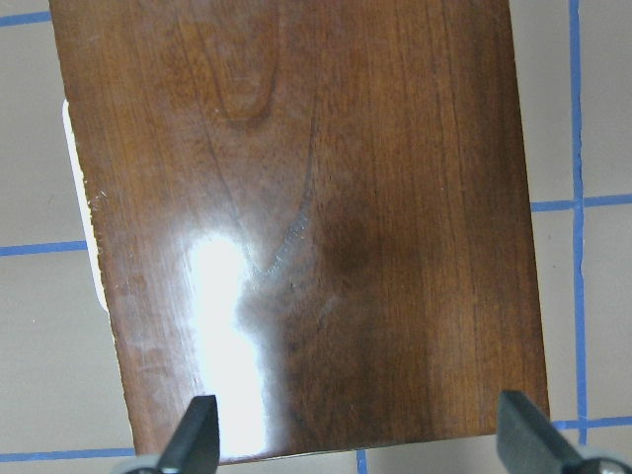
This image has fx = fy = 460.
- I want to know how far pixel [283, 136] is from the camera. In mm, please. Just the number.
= 265
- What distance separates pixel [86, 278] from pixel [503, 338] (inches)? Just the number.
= 16.8
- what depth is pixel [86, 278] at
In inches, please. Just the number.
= 19.6
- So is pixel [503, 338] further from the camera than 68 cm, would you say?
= no
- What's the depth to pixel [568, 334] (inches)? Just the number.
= 19.1
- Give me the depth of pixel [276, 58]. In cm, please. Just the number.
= 26.1
